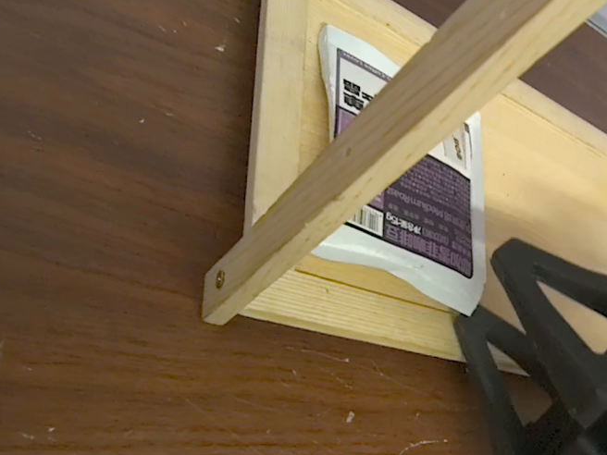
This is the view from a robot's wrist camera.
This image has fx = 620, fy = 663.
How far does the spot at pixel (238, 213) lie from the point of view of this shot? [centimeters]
29 cm
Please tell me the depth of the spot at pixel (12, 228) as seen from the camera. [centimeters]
25 cm
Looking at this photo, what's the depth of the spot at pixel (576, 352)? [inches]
8 in
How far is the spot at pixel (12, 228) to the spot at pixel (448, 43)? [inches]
7 in
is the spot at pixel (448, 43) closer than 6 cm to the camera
no
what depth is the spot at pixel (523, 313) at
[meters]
0.22 m
